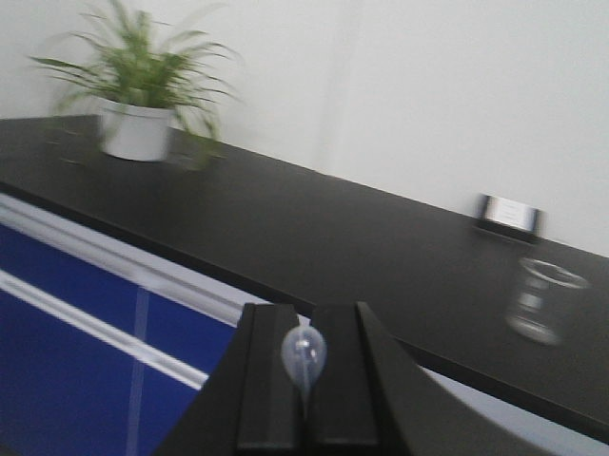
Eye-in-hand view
Question: Which has the larger depth value, the spot at pixel (0, 31) or the black worktop at (314, 229)?
Answer: the spot at pixel (0, 31)

Question: Which has the larger depth value, the spot at pixel (173, 148) or the spot at pixel (145, 244)?
Answer: the spot at pixel (173, 148)

Question: Which has the larger depth value, the spot at pixel (430, 127) or the spot at pixel (465, 317)?
Answer: the spot at pixel (430, 127)

Question: Which has the larger depth value, the spot at pixel (54, 76) or the spot at pixel (102, 255)?
Answer: the spot at pixel (54, 76)

Question: If I drew a straight line from the spot at pixel (102, 255) to the black worktop at (314, 229), how long would it be?
Answer: About 38.1 cm.

Question: In three-dimensional space, how far apart are the spot at pixel (173, 148) and the spot at pixel (54, 76)?
Answer: ~43.8 cm

Question: What's the spatial distance between the spot at pixel (0, 31) and the spot at pixel (465, 317)?
Answer: Around 148.1 cm, point to point.

Question: Quick check: how far is the spot at pixel (145, 244) from the spot at pixel (430, 127)?
Answer: Just about 77.7 cm.

